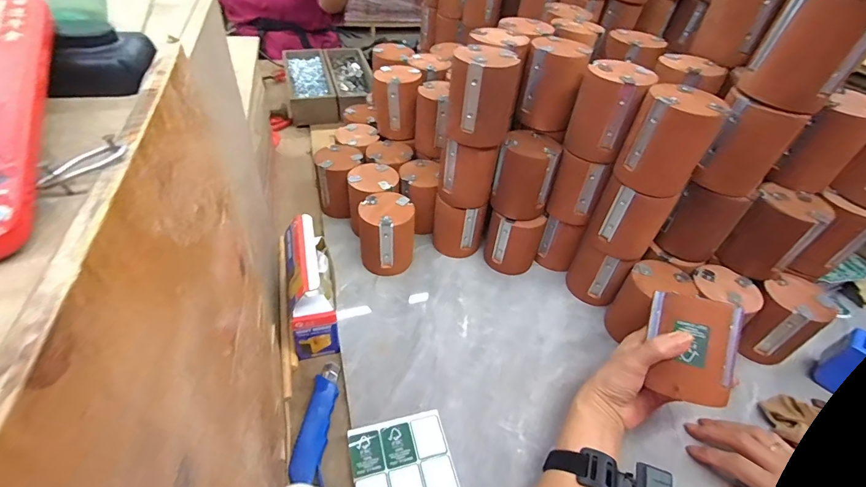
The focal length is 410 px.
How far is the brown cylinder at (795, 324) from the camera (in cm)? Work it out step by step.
Endpoints: (803, 278), (765, 365)
Real size ≈ 12.4 cm
Size in pixels = sqrt((803 - 765)^2 + (365 - 278)^2) = 95 px
Depth = focal length * real size / size in pixels = 410 * 12.4 / 95 = 53.5 cm
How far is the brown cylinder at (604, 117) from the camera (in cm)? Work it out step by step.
Endpoints: (628, 61), (586, 160)
Real size ≈ 13.4 cm
Size in pixels = sqrt((628 - 586)^2 + (160 - 61)^2) = 108 px
Depth = focal length * real size / size in pixels = 410 * 13.4 / 108 = 50.9 cm
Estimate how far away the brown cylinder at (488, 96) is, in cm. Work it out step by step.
Endpoints: (482, 45), (482, 148)
Real size ≈ 12.9 cm
Size in pixels = 148 - 45 = 103 px
Depth = focal length * real size / size in pixels = 410 * 12.9 / 103 = 51.3 cm
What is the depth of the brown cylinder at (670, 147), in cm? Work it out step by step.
Endpoints: (694, 88), (643, 195)
Real size ≈ 13.3 cm
Size in pixels = sqrt((694 - 643)^2 + (195 - 88)^2) = 119 px
Depth = focal length * real size / size in pixels = 410 * 13.3 / 119 = 45.8 cm
